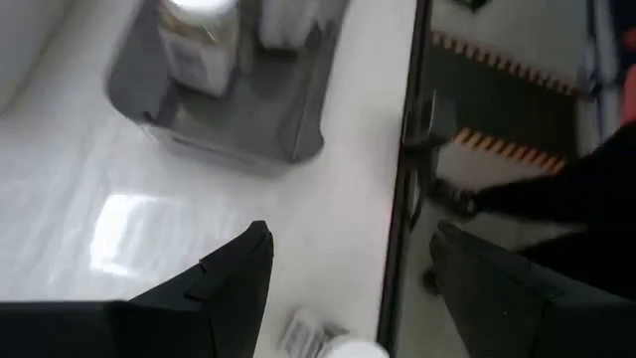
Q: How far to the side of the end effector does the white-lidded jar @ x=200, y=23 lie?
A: Left by 84mm
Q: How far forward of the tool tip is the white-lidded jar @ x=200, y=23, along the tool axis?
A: 118mm
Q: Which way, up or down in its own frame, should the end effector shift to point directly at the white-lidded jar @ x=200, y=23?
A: Up
